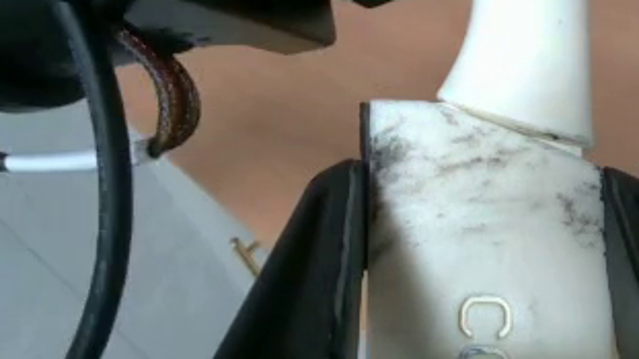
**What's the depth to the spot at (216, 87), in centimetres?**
Somewhere near 86.2 cm.

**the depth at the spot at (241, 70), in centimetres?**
87.4 cm.

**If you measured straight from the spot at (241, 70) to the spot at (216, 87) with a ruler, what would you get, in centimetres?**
About 3.8 cm apart.

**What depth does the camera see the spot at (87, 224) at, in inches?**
Maybe 42.9 in.

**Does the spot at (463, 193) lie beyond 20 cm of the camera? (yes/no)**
no

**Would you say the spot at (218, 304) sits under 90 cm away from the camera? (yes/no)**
no

